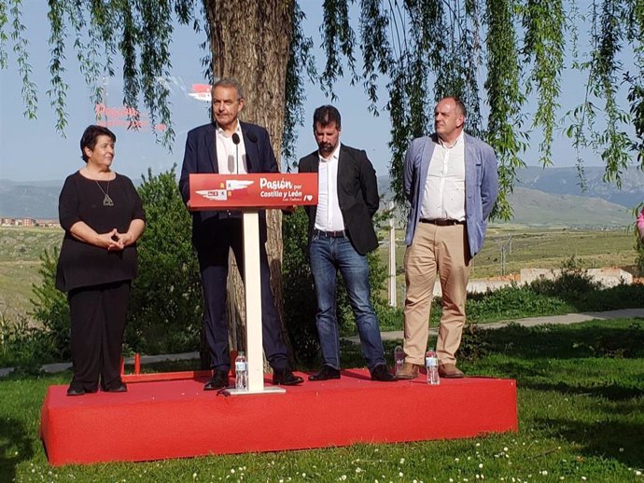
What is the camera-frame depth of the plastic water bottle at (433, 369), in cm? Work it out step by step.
Opposite edges: (430, 350), (433, 385)
Actual span across the line of sight ~ 21.4 cm
Apparent span = sqrt((433 - 430)**2 + (385 - 350)**2) = 35 px
Focal length ~ 1060 px
Distance from the camera = focal length * actual span / apparent span = 1060 * 21.4 / 35 = 648.1 cm
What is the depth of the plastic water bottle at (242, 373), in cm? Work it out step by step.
Opposite edges: (241, 350), (241, 390)
Actual span across the line of sight ~ 23.4 cm
Apparent span = 390 - 350 = 40 px
Distance from the camera = focal length * actual span / apparent span = 1060 * 23.4 / 40 = 620.1 cm
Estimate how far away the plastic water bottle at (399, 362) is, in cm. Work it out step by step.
Opposite edges: (396, 345), (397, 374)
Actual span across the line of sight ~ 18.5 cm
Apparent span = sqrt((397 - 396)**2 + (374 - 345)**2) = 29 px
Distance from the camera = focal length * actual span / apparent span = 1060 * 18.5 / 29 = 676.2 cm
